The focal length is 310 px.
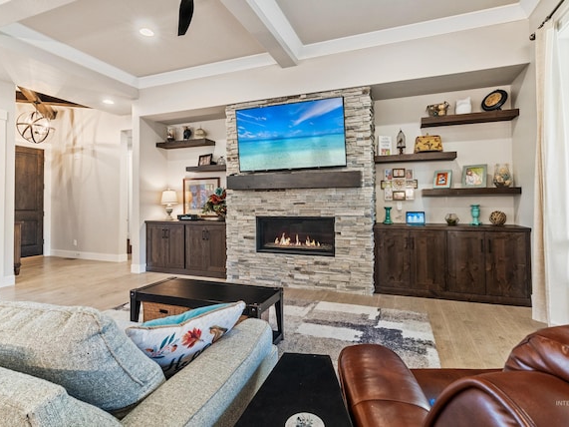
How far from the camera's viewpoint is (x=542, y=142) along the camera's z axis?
263 centimetres

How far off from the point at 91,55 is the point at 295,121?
2.95 meters

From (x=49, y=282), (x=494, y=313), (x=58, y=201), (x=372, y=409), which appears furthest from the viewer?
(x=58, y=201)

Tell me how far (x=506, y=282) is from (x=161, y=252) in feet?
15.8

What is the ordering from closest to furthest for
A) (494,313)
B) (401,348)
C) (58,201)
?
(401,348) → (494,313) → (58,201)

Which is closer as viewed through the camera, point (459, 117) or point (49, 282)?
point (459, 117)

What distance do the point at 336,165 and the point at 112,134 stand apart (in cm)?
490

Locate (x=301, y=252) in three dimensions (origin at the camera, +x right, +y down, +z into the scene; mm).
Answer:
(236, 541, 4219)

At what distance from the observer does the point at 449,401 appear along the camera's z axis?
0.50 metres

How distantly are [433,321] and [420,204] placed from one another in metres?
1.72

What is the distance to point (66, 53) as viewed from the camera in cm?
406

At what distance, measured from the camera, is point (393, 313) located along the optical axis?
3091mm

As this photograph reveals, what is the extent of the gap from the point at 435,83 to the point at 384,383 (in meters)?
3.79

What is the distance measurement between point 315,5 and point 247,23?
0.73 m

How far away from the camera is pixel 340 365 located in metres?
1.11

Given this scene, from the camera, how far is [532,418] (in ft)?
1.26

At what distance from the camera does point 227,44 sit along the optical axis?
12.9 feet

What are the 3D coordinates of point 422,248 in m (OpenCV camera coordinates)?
(1.66, 0.43, 3.66)

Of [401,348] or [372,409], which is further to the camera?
[401,348]

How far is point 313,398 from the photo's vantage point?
0.82 metres

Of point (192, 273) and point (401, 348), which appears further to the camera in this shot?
point (192, 273)

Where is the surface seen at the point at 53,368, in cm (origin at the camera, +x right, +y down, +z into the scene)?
(-51, 34, 69)

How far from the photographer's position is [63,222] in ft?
22.6
